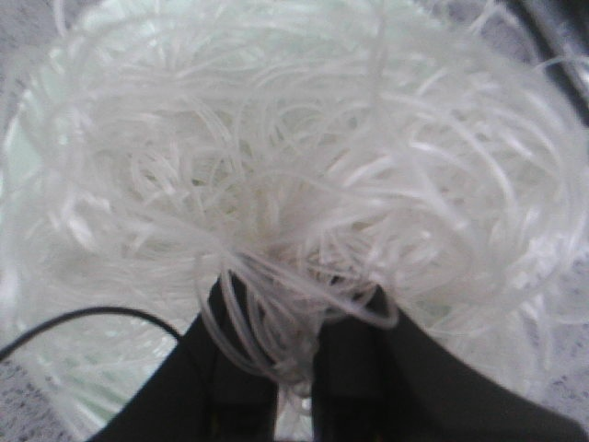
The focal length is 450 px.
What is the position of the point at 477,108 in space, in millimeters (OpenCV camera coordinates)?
(65, -33, 163)

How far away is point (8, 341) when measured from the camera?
164 millimetres

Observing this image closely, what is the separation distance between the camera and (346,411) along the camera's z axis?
0.253 feet

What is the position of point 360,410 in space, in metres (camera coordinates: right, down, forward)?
(0.011, 0.036, 0.077)

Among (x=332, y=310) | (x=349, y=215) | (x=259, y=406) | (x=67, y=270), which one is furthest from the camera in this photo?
(x=67, y=270)

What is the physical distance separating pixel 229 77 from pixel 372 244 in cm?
8.0

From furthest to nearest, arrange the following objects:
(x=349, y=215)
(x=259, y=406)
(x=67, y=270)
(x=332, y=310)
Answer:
(x=67, y=270) > (x=349, y=215) > (x=332, y=310) > (x=259, y=406)

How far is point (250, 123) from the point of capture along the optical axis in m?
0.16

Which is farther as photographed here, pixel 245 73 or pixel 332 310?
pixel 245 73

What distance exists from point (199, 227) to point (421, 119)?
0.08 m

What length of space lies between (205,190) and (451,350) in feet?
0.34

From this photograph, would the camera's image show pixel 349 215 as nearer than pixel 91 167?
Yes

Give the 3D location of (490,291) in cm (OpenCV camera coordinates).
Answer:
(6.9, 3.2, 16.2)

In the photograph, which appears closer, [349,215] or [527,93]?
[349,215]

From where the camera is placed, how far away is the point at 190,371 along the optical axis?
0.08m

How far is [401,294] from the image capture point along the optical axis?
0.15 meters

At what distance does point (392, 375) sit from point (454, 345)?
0.10m

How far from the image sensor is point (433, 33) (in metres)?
0.17

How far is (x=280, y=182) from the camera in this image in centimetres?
14.4

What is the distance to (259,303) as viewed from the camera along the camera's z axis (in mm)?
98

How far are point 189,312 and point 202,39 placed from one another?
100mm

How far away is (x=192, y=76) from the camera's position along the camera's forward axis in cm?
16.5

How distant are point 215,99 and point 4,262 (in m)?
0.10
